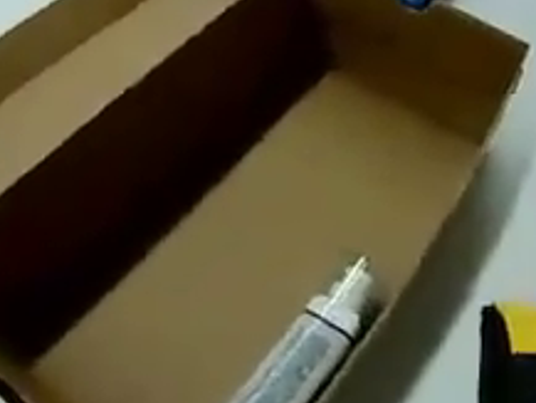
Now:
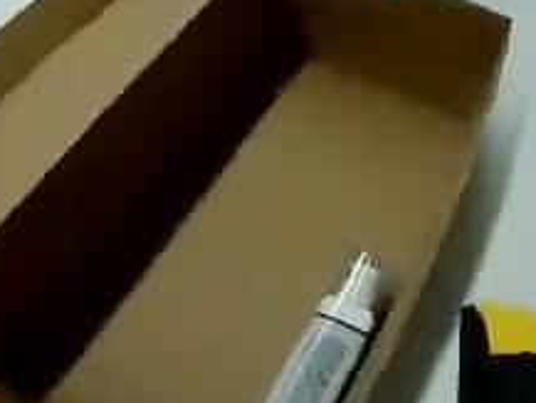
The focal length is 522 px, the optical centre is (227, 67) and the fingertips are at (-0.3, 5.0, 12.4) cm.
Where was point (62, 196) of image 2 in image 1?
[64, 179]
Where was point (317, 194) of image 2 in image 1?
[322, 199]
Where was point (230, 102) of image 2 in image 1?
[249, 105]
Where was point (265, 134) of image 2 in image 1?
[279, 139]
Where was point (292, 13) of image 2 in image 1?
[319, 26]
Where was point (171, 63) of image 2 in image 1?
[190, 61]
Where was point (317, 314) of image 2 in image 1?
[306, 312]
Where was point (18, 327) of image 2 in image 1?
[14, 294]
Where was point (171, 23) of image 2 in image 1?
[194, 22]
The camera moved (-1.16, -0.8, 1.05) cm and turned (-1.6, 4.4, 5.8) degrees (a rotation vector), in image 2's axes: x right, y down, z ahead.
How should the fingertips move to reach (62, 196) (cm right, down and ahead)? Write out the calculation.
In image 1: (64, 179)
Lens distortion: too large to triangulate
Depth by eye ~ 22.2 cm
Right of the camera ~ -7.4 cm
Down from the camera ~ 5.8 cm
Offset = (right, down, depth) - fingertips = (-7.4, 5.8, 22.2) - (-0.3, 5.0, 12.4) = (-7.1, 0.8, 9.8) cm
If I closed now, would that point be between the fingertips? no
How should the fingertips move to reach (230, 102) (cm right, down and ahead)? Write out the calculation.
In image 1: (249, 105)
Lens distortion: small
Without the rotation = (249, 105) rotated by (1.6, -4.4, -5.8) degrees = (212, 90)
Shift in x = 212 - 230 = -18 px
Pixels from centre = 212 - 227 = -15 px
Depth = (focal length * move right - pixels from centre * move ahead) / shift = (522 * (-1.16) - (-15) * 1.05) / (-18) = (-605.52 - (-15.75)) / (-18) = -589.77 / (-18) = 32.8 cm
Right of the camera = (x - centre x) * depth / focal length = (230 - 227) * 32.8 / 522 = 0.2 cm
Down from the camera = (y - centre y) * depth / focal length = (102 - 67) * 32.8 / 522 = 2.2 cm
Offset = (right, down, depth) - fingertips = (0.2, 2.2, 32.8) - (-0.3, 5.0, 12.4) = (0.5, -2.8, 20.4) cm
If I closed now, would that point be between the fingertips? no
